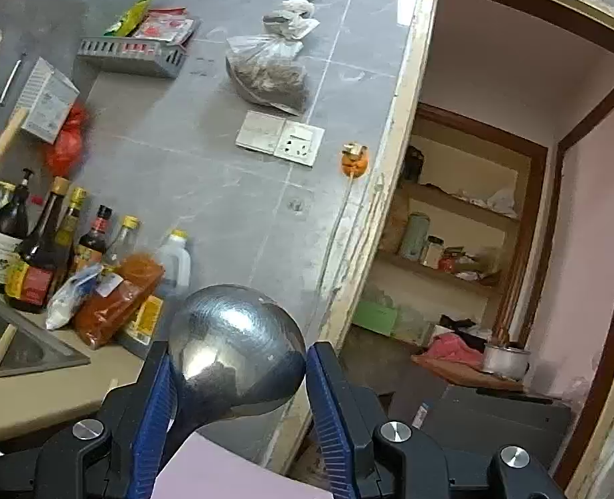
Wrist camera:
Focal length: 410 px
Q1. Nearer to camera: the spot at (x=564, y=138), or the spot at (x=126, y=103)?
A1. The spot at (x=126, y=103).

Q2. Tell me the distance from the viewpoint to the spot at (x=71, y=65). I need it in meters.
A2. 0.81 meters.

Q3. What is the depth value of the spot at (x=426, y=238)? I need it in meters.
A3. 2.09 meters.

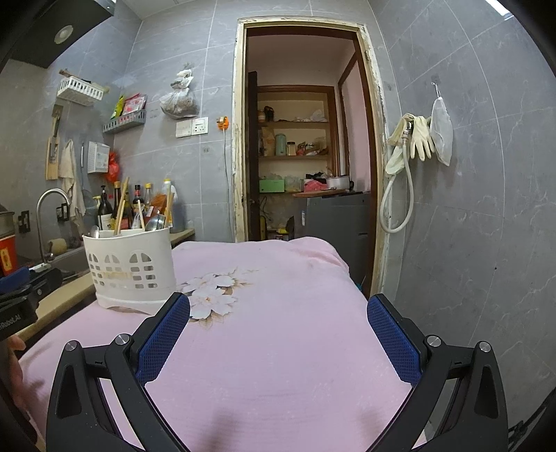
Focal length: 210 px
Q4. Nearer to camera: the spot at (x=353, y=276), or the spot at (x=142, y=87)?
A4. The spot at (x=142, y=87).

Q5. Tell me the distance from the viewpoint to the spot at (x=434, y=253). I need it in meters.
A5. 0.71 meters.

Q6. What is the depth value of the spot at (x=244, y=344)? I need it in meters.
A6. 0.23 meters.

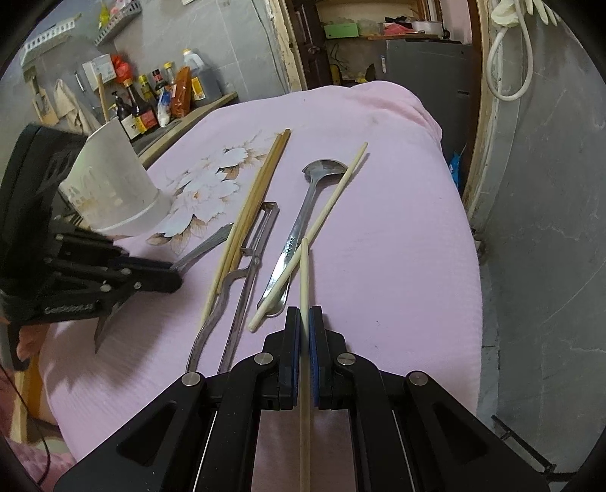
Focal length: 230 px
Q7. Nearer to camera: the spot at (x=366, y=264), or the spot at (x=485, y=265)?
A7. The spot at (x=366, y=264).

Q8. Tell me the distance from the viewpoint to the spot at (x=217, y=144). I need it in meters.
A8. 0.33 meters.

Q9. What is the depth value of the spot at (x=366, y=145)? I need it in meters.
A9. 0.21 meters.

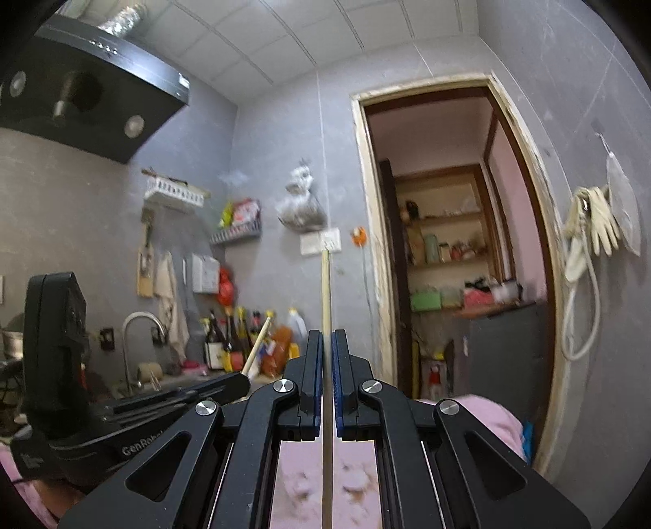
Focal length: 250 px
Q10. Nearer to camera: the spot at (x=515, y=263), or the spot at (x=460, y=228)?
A10. The spot at (x=515, y=263).

Q11. Tell me the distance from the viewpoint to the spot at (x=461, y=208). I need it in meters.
A11. 1.90 meters.

Q12. What is the depth value of the spot at (x=433, y=226)? I need it in meters.
A12. 2.07 meters.

